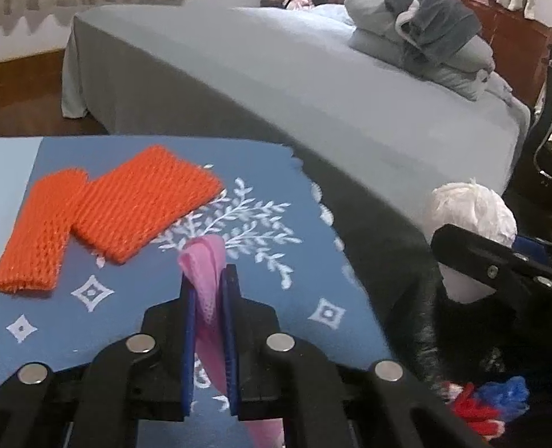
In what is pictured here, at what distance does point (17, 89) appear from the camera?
147.3 centimetres

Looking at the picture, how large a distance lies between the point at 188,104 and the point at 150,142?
1.650 ft

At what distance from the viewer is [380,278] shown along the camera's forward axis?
63.7 centimetres

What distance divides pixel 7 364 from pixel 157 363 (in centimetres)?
19.3

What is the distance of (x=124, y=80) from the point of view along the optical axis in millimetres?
1050

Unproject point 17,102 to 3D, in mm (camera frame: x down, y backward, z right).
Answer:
(-623, -1384, -1339)

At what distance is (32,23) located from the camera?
1.344m

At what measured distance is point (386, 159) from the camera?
638 mm

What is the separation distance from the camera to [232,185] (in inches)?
15.28

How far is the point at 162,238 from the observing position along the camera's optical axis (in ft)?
0.990

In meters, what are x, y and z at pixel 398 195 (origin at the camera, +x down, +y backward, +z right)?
(-0.045, -0.588, 0.217)

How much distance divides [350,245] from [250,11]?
164.3 centimetres

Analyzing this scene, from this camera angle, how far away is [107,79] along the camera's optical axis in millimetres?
1133

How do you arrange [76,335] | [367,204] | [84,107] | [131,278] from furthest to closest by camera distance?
1. [84,107]
2. [367,204]
3. [131,278]
4. [76,335]

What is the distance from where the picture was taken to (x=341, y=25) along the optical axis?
190.0 cm

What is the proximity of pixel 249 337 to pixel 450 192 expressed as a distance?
0.443 ft

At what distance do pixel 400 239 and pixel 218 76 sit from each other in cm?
58.2

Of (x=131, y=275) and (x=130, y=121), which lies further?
(x=130, y=121)

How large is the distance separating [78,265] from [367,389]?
0.845 feet

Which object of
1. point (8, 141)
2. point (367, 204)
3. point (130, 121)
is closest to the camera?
point (8, 141)

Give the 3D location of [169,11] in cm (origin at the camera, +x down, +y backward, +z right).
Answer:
(-95.1, -130.1, -44.5)

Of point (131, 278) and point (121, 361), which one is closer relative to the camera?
point (121, 361)

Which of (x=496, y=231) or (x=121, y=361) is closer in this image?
(x=121, y=361)
